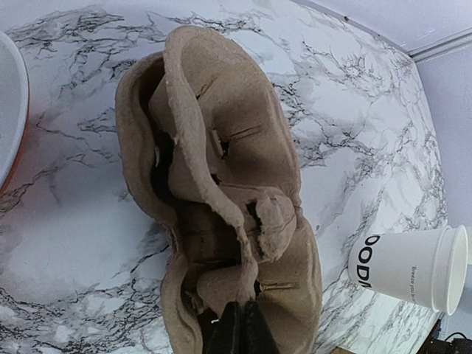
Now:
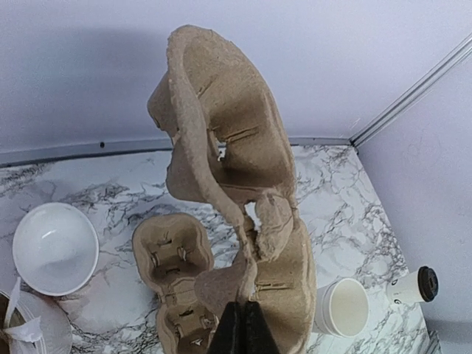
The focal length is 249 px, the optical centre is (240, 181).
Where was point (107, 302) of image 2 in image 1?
[55, 241]
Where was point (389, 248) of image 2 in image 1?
[438, 189]
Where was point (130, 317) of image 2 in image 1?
[101, 272]
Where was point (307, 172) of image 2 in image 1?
[379, 67]
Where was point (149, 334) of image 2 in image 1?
[139, 304]
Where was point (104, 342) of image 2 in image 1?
[54, 320]
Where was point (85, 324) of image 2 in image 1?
[17, 287]
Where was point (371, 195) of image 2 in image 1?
[429, 122]
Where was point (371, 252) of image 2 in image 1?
[427, 190]
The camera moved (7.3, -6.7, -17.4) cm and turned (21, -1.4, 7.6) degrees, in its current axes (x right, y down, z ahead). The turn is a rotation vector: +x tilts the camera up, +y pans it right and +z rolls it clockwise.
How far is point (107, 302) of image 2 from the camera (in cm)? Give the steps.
Same point in image 1: (55, 241)
Lens distortion: too large to triangulate
Estimated depth ≈ 28.1 cm
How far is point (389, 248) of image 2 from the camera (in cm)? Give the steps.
Same point in image 1: (438, 189)
Lens distortion: too large to triangulate
Estimated depth ≈ 59.9 cm
